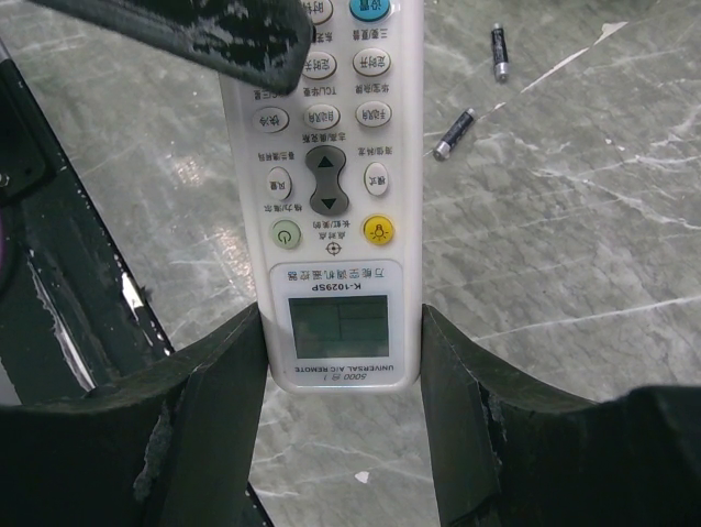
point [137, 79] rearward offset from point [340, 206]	24.8 cm
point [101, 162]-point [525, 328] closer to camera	point [525, 328]
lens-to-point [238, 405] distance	10.9 cm
